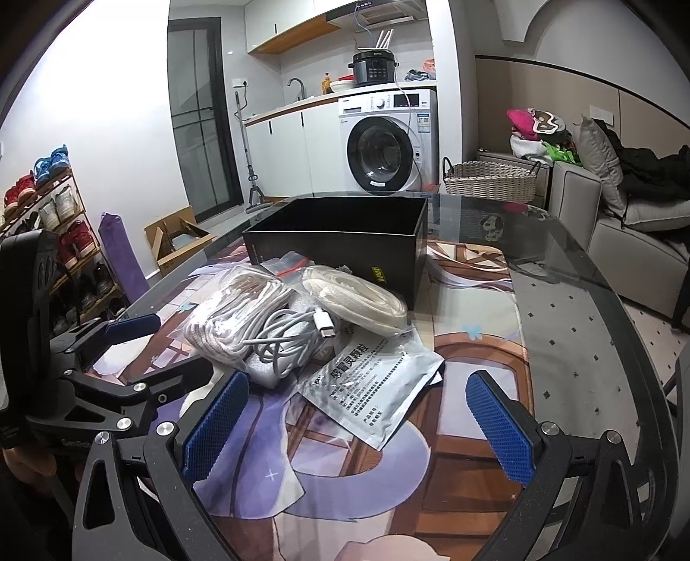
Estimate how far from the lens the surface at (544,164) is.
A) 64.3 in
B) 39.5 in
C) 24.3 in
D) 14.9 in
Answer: B) 39.5 in
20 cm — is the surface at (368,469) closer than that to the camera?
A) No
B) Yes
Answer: B) Yes
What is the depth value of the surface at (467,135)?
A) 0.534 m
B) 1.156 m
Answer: B) 1.156 m
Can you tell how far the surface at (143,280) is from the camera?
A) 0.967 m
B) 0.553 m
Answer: A) 0.967 m
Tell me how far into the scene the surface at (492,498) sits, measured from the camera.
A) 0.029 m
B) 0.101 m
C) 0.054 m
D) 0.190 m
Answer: B) 0.101 m
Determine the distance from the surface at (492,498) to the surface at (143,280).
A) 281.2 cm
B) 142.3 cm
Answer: B) 142.3 cm
